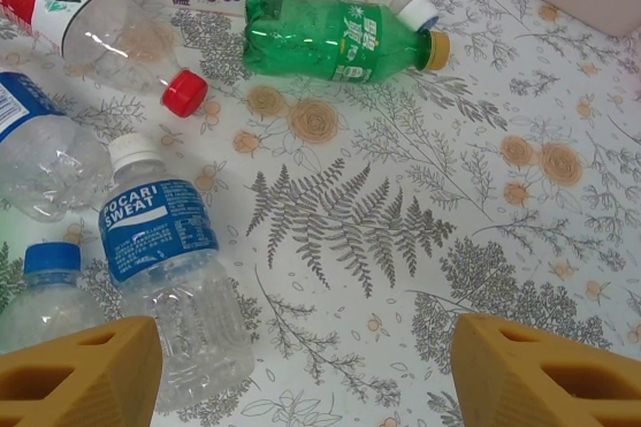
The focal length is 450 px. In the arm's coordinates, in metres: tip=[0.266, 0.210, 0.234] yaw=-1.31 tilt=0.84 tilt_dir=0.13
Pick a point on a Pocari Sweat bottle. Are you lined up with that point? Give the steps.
Pocari Sweat bottle: pixel (165, 267)
Going straight down, the gripper lands at: (258, 347)
Error right in the image ≈ -0.055 m
Error up in the image ≈ 0.041 m
Image right, in the arm's axes = (cos(yaw), sin(yaw)) = (cos(-1.31), sin(-1.31)) = (0.258, -0.966)
Image up, in the arm's axes = (-sin(yaw), cos(yaw)) = (0.966, 0.258)
Move = error right * image right + error up * image up = -0.055 * (0.258, -0.966) + 0.041 * (0.966, 0.258) = (0.025, 0.064) m
New position = tip + move = (0.266, 0.210) + (0.025, 0.064) = (0.291, 0.274) m
Distance to move = sqrt(0.025^2 + 0.064^2) = 0.069 m
Lined up (within 0.02 m)? 0.069 >= 0.02, so no
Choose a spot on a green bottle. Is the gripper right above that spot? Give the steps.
Green bottle: pixel (330, 39)
Going straight down, the gripper lands at: (258, 347)
Error right in the image ≈ 0.043 m
Error up in the image ≈ 0.204 m
Image right, in the arm's axes = (cos(yaw), sin(yaw)) = (cos(-1.31), sin(-1.31)) = (0.258, -0.966)
Image up, in the arm's axes = (-sin(yaw), cos(yaw)) = (0.966, 0.258)
Move = error right * image right + error up * image up = 0.043 * (0.258, -0.966) + 0.204 * (0.966, 0.258) = (0.208, 0.011) m
New position = tip + move = (0.266, 0.210) + (0.208, 0.011) = (0.474, 0.221) m
Distance to move = sqrt(0.208^2 + 0.011^2) = 0.208 m
Lined up (within 0.02 m)? 0.208 >= 0.02, so no
